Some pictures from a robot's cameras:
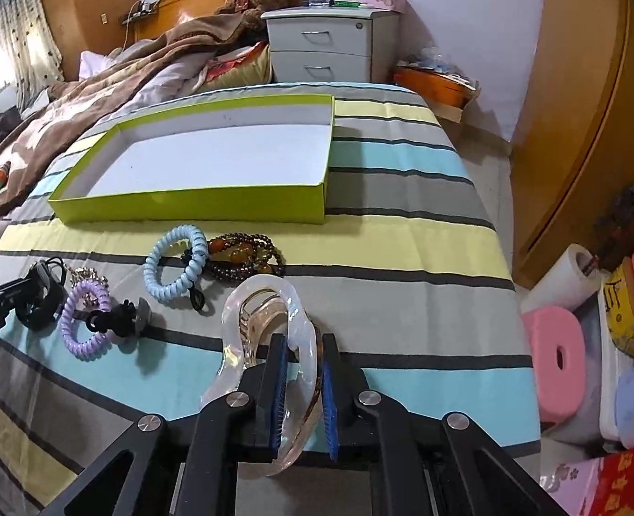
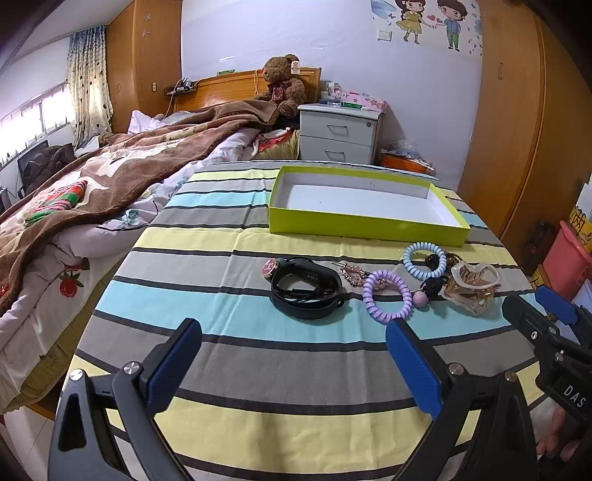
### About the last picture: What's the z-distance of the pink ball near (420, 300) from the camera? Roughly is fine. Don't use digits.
nineteen centimetres

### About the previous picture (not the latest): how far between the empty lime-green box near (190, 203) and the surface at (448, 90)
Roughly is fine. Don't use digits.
one hundred fourteen centimetres

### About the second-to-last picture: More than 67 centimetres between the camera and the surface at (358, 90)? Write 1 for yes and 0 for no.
0

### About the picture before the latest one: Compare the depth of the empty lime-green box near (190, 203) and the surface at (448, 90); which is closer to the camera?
the empty lime-green box near (190, 203)

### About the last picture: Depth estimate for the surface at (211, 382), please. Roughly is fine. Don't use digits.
fourteen centimetres

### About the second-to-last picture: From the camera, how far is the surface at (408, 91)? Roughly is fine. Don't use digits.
thirty-five centimetres

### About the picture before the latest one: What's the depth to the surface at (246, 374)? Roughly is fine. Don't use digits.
nine centimetres

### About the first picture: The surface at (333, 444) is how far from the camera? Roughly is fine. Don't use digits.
six centimetres

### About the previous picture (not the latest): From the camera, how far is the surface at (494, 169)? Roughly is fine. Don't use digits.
one hundred six centimetres

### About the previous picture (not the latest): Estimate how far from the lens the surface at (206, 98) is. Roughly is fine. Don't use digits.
thirty-six centimetres

